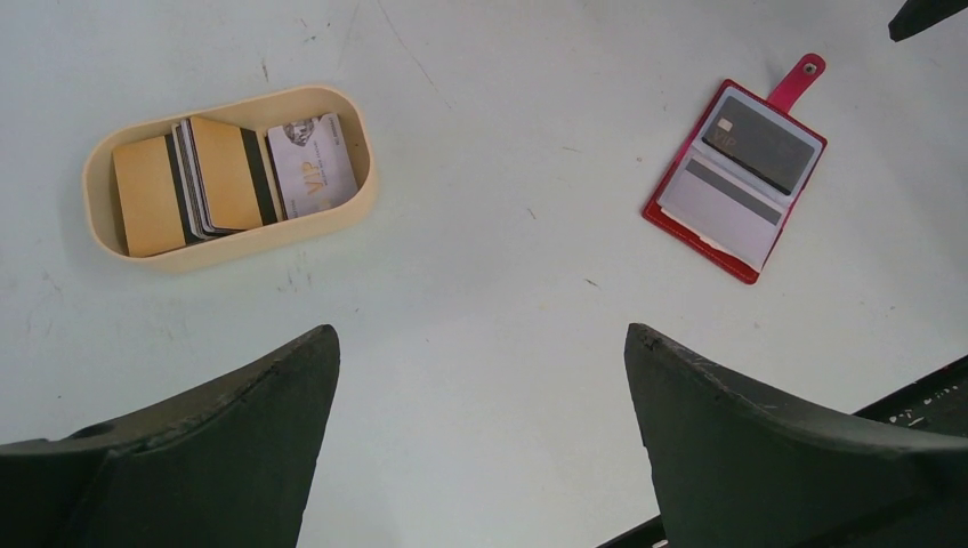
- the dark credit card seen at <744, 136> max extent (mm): 85
